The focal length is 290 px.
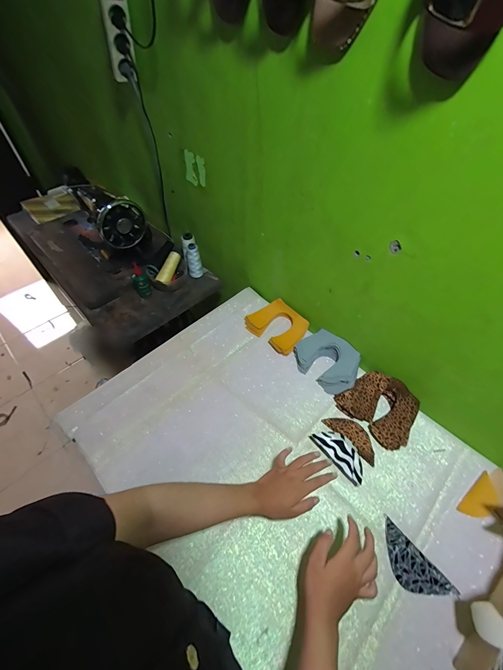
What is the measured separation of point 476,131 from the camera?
1.109 ft

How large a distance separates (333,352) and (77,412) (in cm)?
62.3

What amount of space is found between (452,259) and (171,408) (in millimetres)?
623

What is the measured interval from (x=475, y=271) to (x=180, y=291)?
73.5 cm

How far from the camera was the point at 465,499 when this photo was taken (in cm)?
55.9

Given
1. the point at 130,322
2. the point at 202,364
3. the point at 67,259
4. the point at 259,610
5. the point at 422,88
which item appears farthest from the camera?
the point at 67,259

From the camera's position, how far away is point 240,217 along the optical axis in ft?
2.626

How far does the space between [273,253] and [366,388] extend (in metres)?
0.413

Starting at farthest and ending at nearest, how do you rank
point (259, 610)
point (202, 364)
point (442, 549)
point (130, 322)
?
1. point (130, 322)
2. point (202, 364)
3. point (442, 549)
4. point (259, 610)

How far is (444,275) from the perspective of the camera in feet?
1.514

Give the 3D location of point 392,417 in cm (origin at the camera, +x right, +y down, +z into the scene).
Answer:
(31.4, 18.5, 63.7)

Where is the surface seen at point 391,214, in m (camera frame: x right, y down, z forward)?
(0.230, -0.197, 0.469)

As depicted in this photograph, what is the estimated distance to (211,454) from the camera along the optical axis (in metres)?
0.609

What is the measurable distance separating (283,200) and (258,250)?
0.202 meters

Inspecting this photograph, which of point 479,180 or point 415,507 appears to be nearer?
point 479,180

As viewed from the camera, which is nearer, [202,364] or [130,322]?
[202,364]

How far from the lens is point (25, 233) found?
3.330 ft

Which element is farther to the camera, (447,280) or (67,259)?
(67,259)

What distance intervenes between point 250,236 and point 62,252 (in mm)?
639

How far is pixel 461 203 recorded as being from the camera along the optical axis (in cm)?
38.9

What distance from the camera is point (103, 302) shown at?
0.852 meters

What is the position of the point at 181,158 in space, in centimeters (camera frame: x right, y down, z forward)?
(-20.1, -50.5, 81.5)

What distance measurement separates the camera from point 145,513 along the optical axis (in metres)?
0.353
